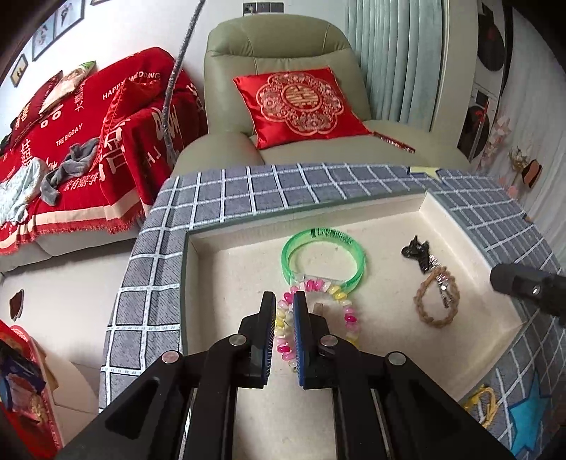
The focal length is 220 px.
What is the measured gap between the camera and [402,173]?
329 mm

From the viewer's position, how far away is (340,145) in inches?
23.85

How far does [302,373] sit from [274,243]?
0.517ft

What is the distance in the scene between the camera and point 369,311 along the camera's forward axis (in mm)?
165

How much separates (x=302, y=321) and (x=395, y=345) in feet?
0.345

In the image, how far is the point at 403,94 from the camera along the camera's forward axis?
2.445ft

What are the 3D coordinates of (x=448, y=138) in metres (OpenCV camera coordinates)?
(0.854, -0.540, 0.810)

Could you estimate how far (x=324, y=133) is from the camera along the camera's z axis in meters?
0.650

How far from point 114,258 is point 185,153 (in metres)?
0.808

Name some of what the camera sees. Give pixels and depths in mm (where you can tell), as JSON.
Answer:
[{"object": "pink-yellow bead bracelet", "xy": [348, 314]}, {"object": "green bangle", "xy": [324, 256]}, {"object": "braided rope bracelet", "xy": [437, 301]}, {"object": "shallow cream tray", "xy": [442, 209], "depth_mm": 217}]

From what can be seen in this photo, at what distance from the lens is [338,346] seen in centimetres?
7.5

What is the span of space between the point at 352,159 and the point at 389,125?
421 millimetres

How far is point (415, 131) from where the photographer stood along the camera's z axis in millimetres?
677

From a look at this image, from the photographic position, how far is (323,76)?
0.697m

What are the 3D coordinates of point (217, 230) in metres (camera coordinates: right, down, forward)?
(-0.063, -0.011, 0.196)

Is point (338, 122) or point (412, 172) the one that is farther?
point (338, 122)

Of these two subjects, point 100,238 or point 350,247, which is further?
point 100,238

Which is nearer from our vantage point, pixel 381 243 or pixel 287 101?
pixel 381 243
